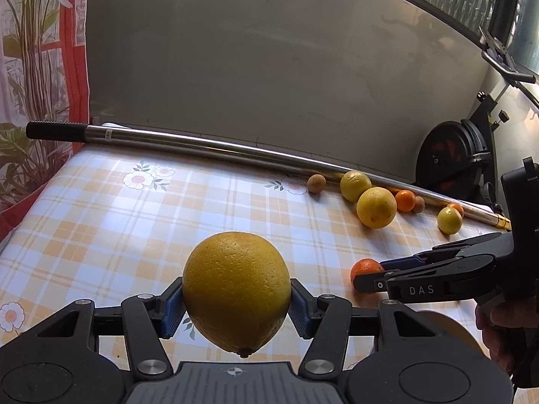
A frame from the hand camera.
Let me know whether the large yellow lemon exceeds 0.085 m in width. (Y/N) N
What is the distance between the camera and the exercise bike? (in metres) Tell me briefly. 0.998 m or so.
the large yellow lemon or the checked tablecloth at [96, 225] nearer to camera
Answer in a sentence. It looks like the large yellow lemon is nearer.
